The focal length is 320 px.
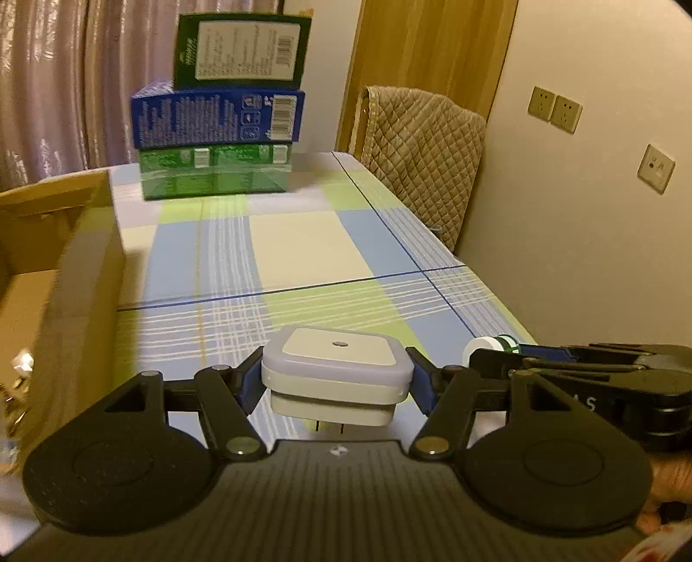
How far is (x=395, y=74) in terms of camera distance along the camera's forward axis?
0.68 m

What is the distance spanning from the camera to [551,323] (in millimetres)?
793

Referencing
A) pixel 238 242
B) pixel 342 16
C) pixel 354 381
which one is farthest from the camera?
pixel 342 16

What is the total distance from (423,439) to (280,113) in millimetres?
510

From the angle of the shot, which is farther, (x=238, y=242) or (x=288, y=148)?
(x=288, y=148)

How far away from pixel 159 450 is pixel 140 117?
0.51 meters

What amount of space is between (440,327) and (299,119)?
38.3 cm

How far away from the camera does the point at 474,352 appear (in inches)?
7.50

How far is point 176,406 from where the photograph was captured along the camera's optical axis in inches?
3.37

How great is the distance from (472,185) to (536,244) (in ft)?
0.88

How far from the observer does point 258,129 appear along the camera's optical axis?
471 mm

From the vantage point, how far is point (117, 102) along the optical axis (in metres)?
1.01

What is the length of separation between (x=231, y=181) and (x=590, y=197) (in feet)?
2.74

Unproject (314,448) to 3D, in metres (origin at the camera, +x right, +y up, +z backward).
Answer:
(-0.005, -0.036, -0.059)

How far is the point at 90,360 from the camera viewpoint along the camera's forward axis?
19.6 centimetres

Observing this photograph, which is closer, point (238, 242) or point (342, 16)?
point (238, 242)

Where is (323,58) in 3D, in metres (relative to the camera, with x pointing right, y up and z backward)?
(-0.046, 0.611, -0.766)

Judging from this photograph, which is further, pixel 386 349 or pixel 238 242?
pixel 238 242

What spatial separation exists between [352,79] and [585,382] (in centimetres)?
76.0

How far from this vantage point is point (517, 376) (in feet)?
0.28

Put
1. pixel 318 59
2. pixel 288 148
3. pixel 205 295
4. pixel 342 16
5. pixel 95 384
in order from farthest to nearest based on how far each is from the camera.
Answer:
pixel 318 59 > pixel 342 16 > pixel 288 148 > pixel 205 295 > pixel 95 384

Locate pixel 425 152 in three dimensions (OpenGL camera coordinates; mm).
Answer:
(229, 325, -797)

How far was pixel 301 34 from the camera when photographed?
1.276 feet
